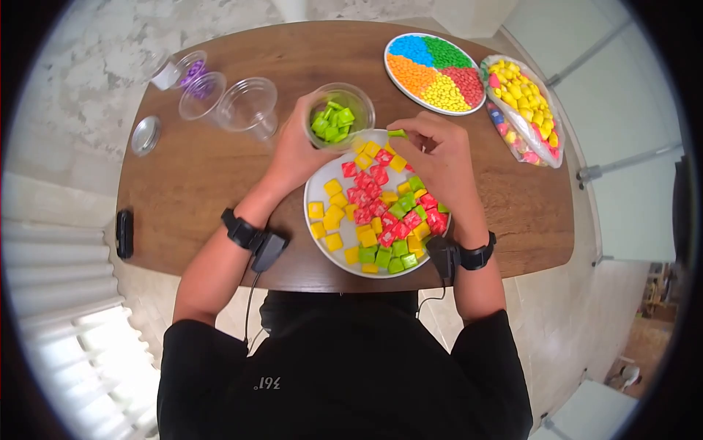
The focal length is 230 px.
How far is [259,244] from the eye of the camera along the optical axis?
309 mm

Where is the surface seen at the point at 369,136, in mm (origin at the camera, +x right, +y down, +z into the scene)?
(38, -124, 347)

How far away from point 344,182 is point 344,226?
0.067m

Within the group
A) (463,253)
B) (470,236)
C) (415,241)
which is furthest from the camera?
(415,241)

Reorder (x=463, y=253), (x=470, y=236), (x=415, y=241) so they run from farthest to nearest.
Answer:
1. (x=415, y=241)
2. (x=463, y=253)
3. (x=470, y=236)

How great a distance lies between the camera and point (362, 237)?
32.9 centimetres

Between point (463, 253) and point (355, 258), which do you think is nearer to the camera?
point (463, 253)

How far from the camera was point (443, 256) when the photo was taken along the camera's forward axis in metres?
0.286

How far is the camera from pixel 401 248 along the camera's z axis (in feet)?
1.067

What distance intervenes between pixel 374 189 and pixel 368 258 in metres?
0.103

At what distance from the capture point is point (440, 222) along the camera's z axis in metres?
0.327

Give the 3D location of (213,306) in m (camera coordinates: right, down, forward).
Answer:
(-0.207, 0.146, 0.288)

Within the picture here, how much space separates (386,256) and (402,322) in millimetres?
272

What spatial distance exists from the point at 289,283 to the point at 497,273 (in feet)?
1.561

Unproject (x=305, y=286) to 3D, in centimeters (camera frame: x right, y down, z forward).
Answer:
(-10.2, 18.6, 54.7)

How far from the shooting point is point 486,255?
25.7 cm

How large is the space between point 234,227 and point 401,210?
23.9 cm

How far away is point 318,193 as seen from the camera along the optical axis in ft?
1.131

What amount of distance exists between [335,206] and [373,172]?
0.265 ft

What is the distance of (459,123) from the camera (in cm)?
37.8

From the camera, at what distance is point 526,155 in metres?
0.355
